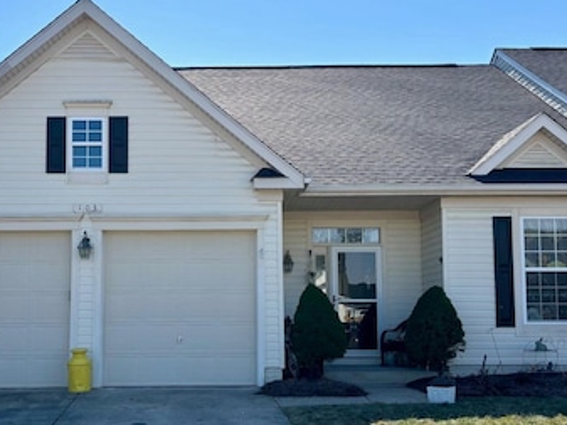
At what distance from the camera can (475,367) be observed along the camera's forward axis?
11.6 m

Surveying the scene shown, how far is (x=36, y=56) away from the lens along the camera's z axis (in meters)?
10.6

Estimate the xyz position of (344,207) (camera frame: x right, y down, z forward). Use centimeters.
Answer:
(112, -9, 1281)

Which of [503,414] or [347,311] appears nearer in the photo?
[503,414]

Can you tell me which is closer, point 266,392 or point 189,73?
point 266,392

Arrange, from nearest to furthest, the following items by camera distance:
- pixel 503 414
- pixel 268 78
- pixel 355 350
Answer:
pixel 503 414
pixel 355 350
pixel 268 78

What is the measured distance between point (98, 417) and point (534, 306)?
304 inches

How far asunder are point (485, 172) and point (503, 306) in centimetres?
232

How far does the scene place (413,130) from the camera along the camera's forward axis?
1370 centimetres

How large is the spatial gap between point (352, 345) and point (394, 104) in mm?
5502

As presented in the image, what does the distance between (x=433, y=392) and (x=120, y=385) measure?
15.5 ft

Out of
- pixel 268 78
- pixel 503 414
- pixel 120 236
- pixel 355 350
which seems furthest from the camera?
pixel 268 78

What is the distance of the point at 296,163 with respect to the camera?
12.0 meters

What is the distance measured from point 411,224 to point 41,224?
699 centimetres

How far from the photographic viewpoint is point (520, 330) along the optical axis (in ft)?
38.6

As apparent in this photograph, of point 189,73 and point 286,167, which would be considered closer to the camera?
point 286,167

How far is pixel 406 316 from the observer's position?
1307 centimetres

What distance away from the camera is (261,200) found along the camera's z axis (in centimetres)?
1076

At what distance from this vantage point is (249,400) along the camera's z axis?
9.20 meters

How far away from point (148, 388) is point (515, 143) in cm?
747

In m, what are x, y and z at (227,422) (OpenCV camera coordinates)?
(-0.66, 2.48, 7.76)

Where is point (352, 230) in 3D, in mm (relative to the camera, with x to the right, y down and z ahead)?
(1322, 367, 13228)

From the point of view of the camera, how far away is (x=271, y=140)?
513 inches
